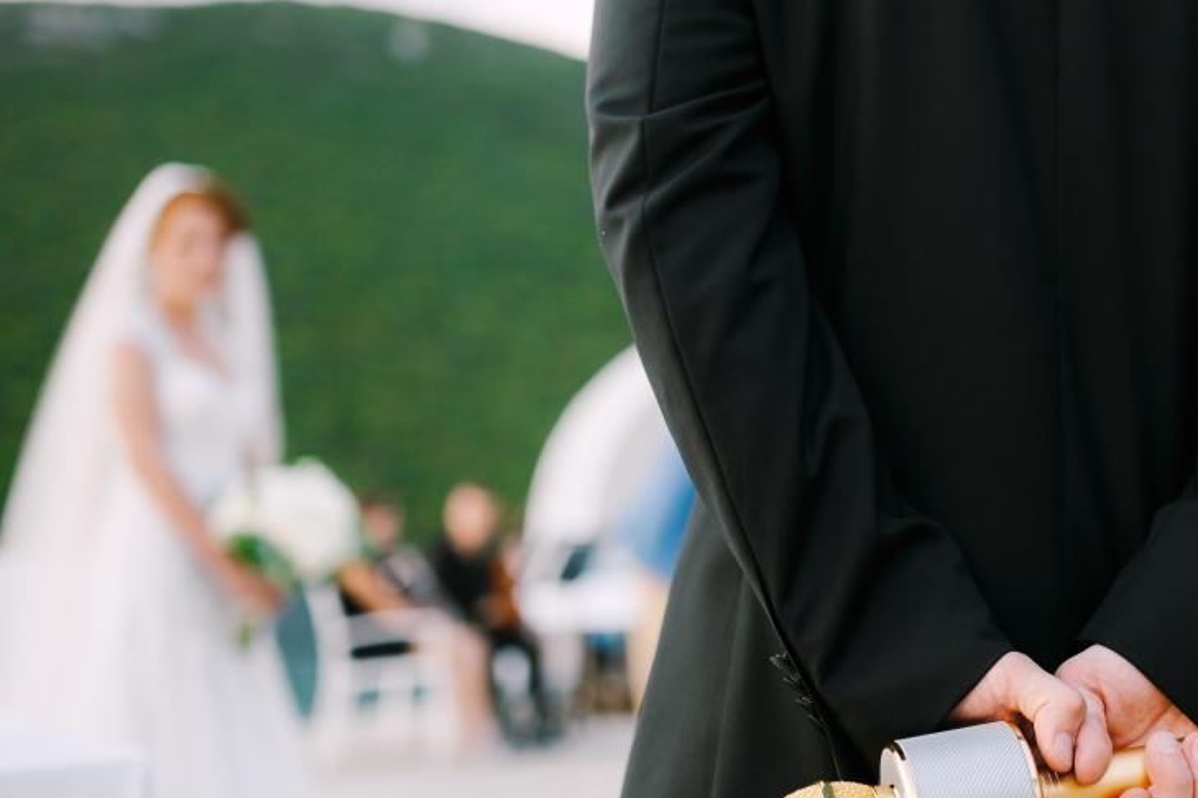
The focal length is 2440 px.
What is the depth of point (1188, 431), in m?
2.107
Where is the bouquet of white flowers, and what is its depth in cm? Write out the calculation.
Pixel: (288, 524)
Endpoints: (216, 534), (357, 513)
Span in pixels = sqrt((357 - 216)**2 + (534 - 513)**2) = 143 px
True span ~ 25.7 cm
Distance = focal length * true span / span in pixels = 2440 * 25.7 / 143 = 438.5 cm
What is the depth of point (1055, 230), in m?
2.078
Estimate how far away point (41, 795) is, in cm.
254.6
